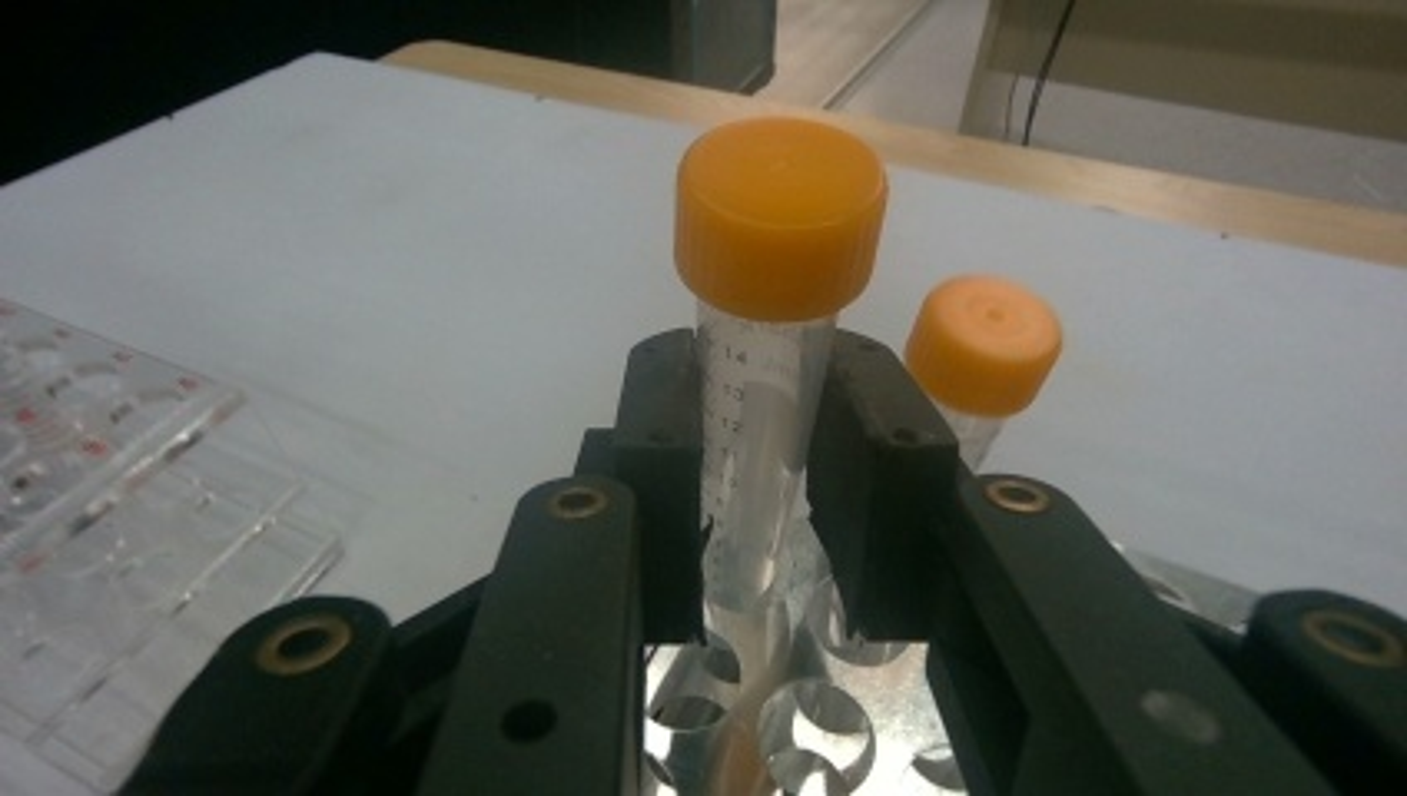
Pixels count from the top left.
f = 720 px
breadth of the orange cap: 17 mm.
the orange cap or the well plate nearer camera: The orange cap.
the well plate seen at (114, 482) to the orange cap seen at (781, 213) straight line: 171 mm.
